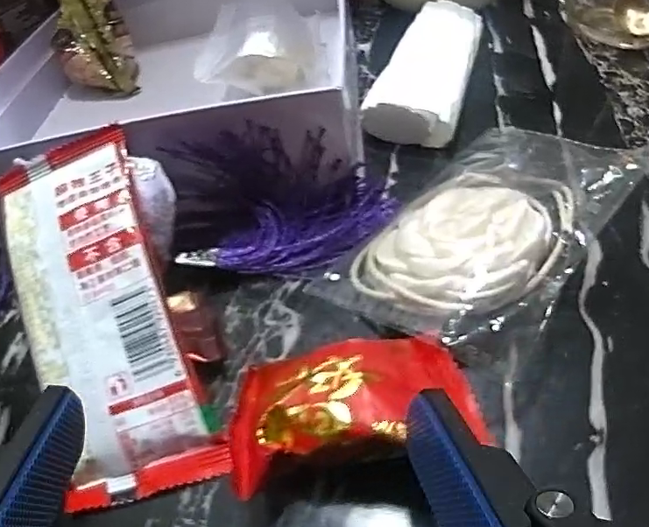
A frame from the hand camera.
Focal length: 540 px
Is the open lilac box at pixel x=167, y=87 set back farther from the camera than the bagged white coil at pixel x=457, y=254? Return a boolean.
True
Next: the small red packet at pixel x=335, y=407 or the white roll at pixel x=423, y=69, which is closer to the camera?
small red packet
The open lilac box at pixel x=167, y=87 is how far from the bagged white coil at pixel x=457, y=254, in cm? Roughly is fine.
24
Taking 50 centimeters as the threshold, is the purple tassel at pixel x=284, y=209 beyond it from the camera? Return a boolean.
False
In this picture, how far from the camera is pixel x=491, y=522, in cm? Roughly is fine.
8
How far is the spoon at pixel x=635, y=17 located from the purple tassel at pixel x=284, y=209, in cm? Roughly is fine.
26
